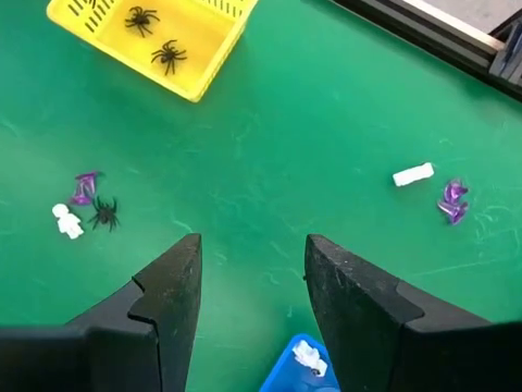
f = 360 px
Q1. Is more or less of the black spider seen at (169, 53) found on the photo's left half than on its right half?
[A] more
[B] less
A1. A

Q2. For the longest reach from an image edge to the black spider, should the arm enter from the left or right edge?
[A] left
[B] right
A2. B

